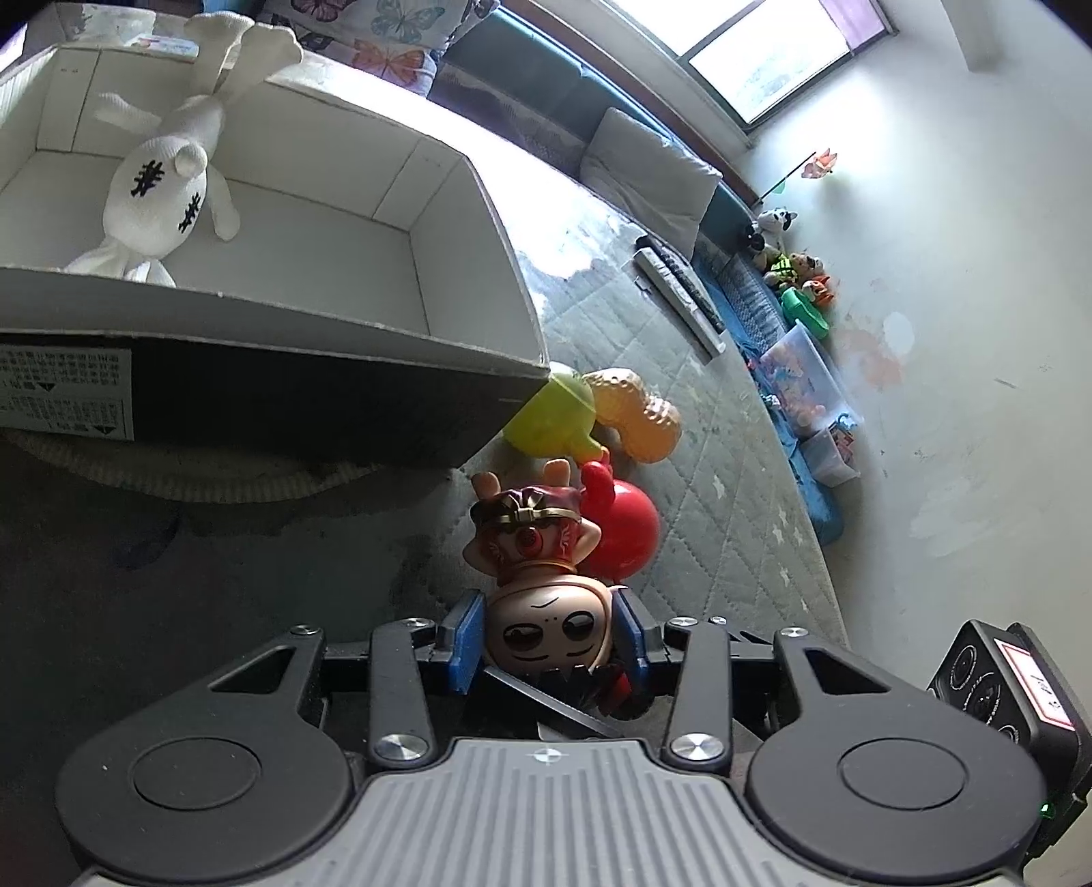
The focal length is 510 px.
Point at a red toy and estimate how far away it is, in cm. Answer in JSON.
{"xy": [627, 518], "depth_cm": 23.1}
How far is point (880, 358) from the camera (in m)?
1.77
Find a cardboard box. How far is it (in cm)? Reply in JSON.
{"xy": [434, 343], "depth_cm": 15.4}
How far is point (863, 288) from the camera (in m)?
1.84
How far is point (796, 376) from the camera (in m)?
1.76
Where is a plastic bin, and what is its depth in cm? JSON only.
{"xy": [809, 396], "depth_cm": 172.5}
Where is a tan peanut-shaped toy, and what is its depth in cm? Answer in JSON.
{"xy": [646, 423], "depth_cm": 31.4}
